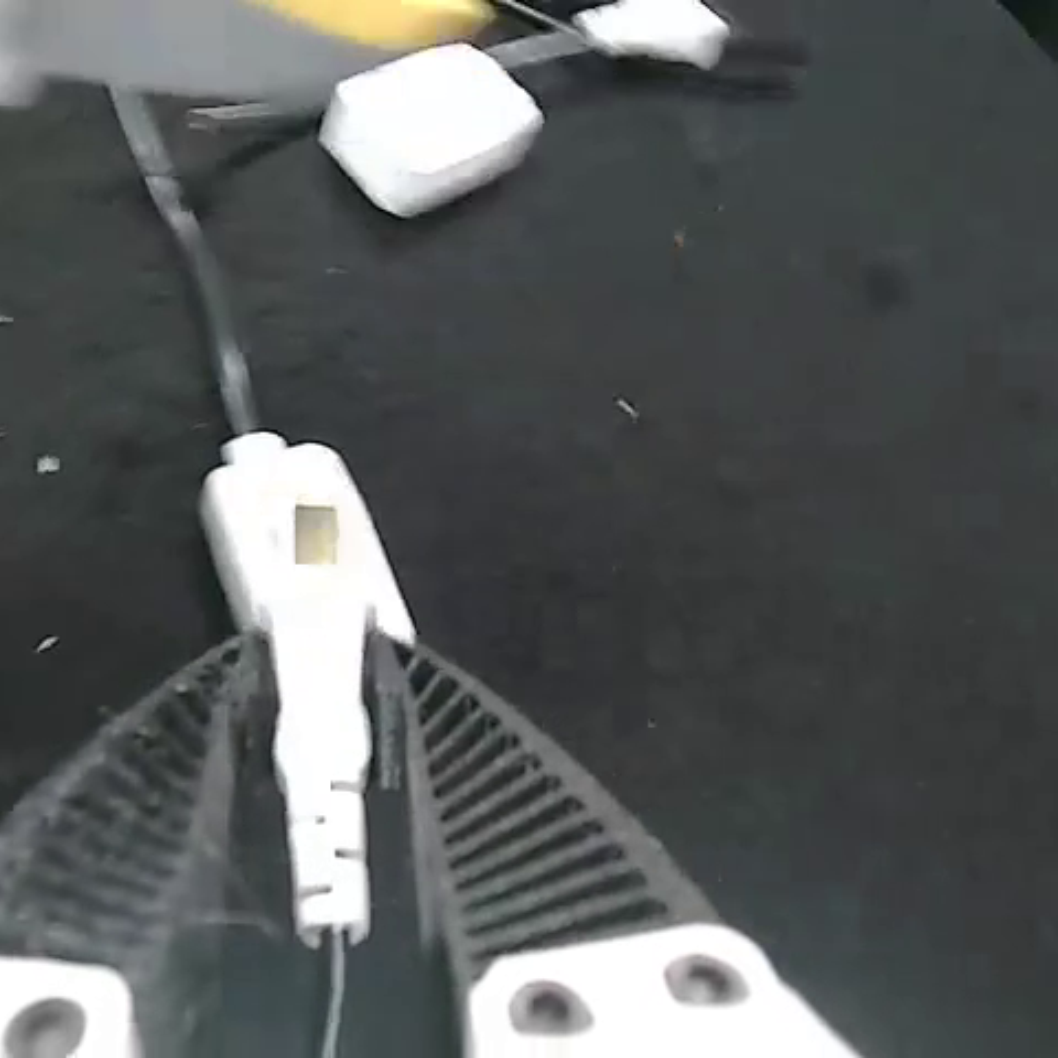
Operator: Planning a pinch grasp: is the white plug at pixel (433, 122) narrower than the 48 millimetres finger gap? Answer yes or no.
Robot: Yes
Operator: The white plug at pixel (433, 122) is how far from the camera? Report lengths in millimeters.
Robot: 248 millimetres
